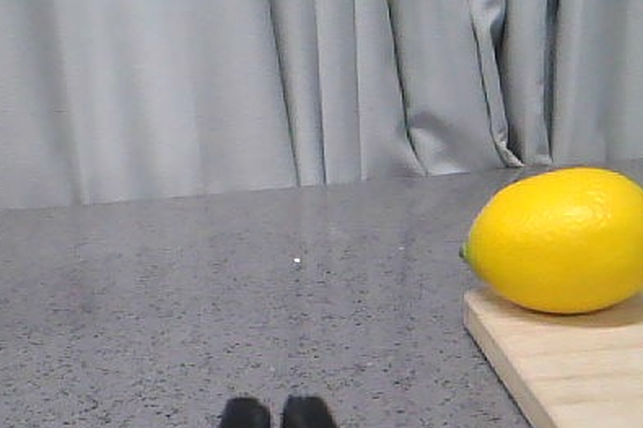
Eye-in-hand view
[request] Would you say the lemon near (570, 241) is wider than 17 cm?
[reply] No
